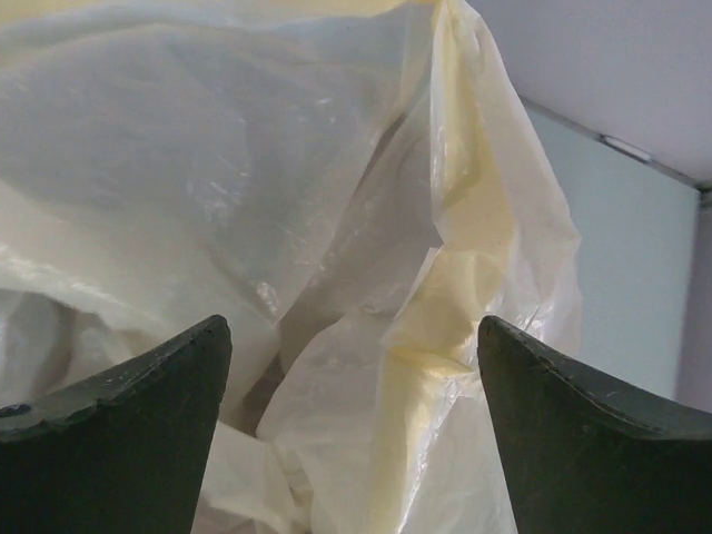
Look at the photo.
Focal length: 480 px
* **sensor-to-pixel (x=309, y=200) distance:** 20 cm
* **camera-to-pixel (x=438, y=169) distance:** 20 cm
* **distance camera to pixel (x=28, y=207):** 17 cm
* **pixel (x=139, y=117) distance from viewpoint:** 17 cm
